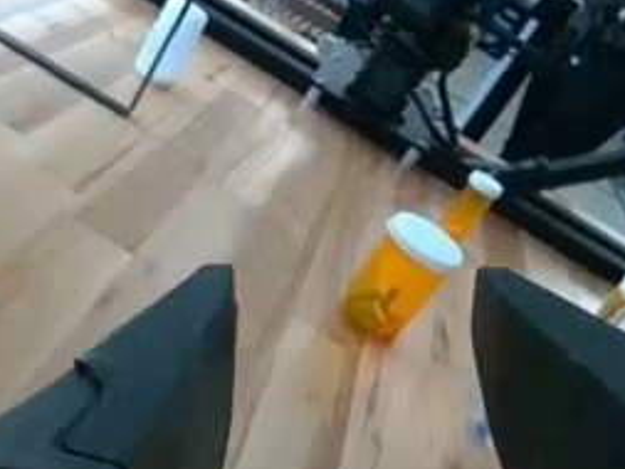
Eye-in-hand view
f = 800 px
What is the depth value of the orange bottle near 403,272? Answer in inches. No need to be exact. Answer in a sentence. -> The range from the camera to the orange bottle near 403,272 is 17 inches.
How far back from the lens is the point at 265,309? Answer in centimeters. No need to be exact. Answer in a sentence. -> The point at 265,309 appears at a camera distance of 43 centimeters.
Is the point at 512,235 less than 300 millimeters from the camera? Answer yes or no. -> No
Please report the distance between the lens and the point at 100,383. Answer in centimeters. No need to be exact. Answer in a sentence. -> Seen from the camera, the point at 100,383 lies at a depth of 7 centimeters.
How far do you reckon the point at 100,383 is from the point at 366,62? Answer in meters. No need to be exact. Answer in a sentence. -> The estimated distance from the point at 366,62 to the point at 100,383 is 0.71 meters.
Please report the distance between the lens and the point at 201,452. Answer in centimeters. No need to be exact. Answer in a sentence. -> Relative to the camera, the point at 201,452 sits at a depth of 8 centimeters.
